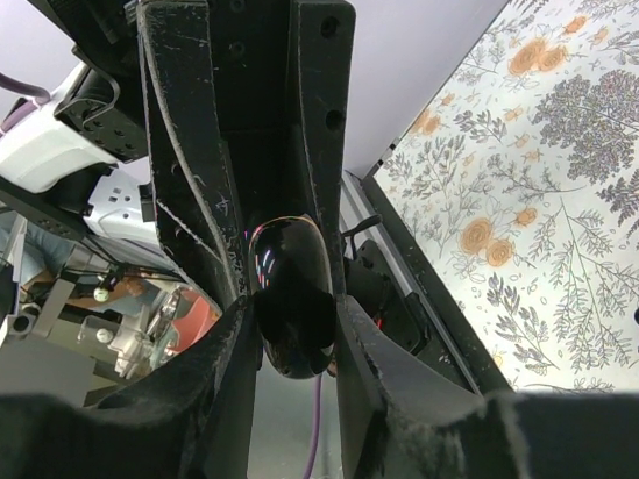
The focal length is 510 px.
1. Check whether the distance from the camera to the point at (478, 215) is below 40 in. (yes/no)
yes
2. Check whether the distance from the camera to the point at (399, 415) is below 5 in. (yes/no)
yes
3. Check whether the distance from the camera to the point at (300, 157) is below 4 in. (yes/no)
no
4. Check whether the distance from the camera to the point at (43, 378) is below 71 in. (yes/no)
no
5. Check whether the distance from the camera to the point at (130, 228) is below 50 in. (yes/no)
yes
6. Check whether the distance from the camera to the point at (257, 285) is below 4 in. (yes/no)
no
